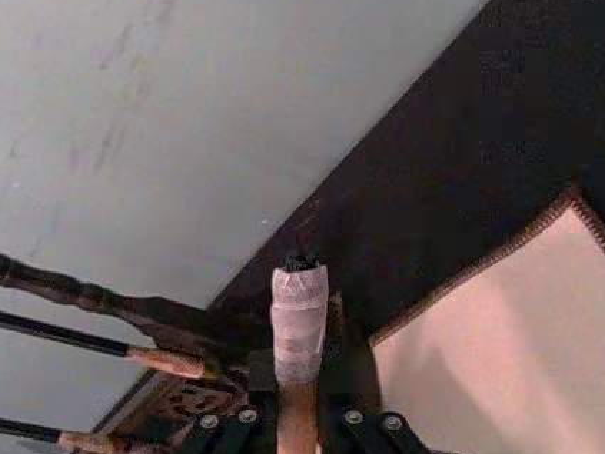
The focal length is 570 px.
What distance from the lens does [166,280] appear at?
54.3 cm

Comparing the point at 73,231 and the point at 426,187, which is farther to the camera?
the point at 73,231

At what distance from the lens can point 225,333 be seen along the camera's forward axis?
0.272 m

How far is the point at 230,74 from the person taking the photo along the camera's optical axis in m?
0.367

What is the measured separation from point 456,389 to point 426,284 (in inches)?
2.33

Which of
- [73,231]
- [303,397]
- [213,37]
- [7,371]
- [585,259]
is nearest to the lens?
[303,397]

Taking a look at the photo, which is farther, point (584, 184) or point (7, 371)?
point (7, 371)

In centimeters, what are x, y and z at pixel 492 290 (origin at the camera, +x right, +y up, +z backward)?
(8.7, -2.9, -26.5)

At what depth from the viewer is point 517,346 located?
0.813 feet

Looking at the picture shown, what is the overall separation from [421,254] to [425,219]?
2.1 centimetres

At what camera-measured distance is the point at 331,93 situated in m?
0.385

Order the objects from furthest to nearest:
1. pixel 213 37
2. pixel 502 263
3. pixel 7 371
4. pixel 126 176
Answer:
pixel 7 371 → pixel 126 176 → pixel 213 37 → pixel 502 263

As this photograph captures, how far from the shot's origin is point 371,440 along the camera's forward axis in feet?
0.466

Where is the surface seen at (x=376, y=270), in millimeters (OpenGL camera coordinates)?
(45, -26, -348)

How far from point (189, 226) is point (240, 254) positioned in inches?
2.35

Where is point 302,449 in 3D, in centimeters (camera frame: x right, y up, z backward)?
(0.0, -6.3, -16.4)

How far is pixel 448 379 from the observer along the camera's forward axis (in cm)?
27.5

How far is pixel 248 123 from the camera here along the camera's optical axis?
40.0 centimetres

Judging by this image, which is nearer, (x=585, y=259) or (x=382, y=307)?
(x=585, y=259)

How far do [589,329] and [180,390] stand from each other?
0.208 meters

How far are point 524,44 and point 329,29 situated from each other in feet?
0.379

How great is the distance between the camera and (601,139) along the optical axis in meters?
0.242

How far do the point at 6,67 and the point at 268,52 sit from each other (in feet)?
0.558
